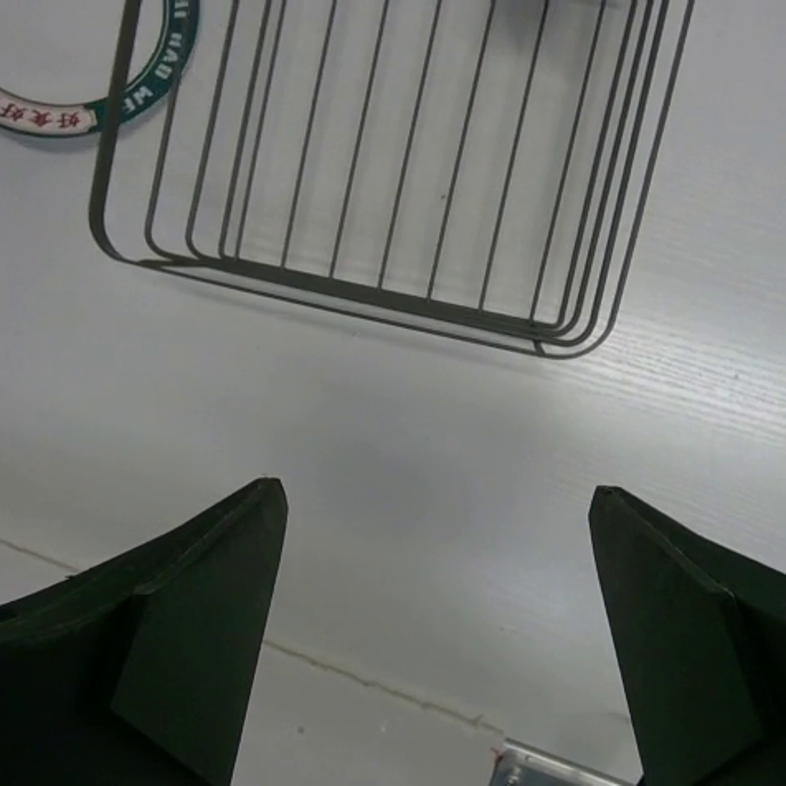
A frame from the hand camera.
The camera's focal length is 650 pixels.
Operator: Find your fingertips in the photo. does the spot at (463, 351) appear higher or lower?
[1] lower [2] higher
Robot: [2]
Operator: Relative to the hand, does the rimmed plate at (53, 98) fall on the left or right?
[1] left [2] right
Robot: [1]
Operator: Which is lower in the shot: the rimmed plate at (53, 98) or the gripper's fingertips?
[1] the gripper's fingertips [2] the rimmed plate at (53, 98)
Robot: [1]
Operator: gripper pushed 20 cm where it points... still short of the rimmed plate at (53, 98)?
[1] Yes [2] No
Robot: [1]
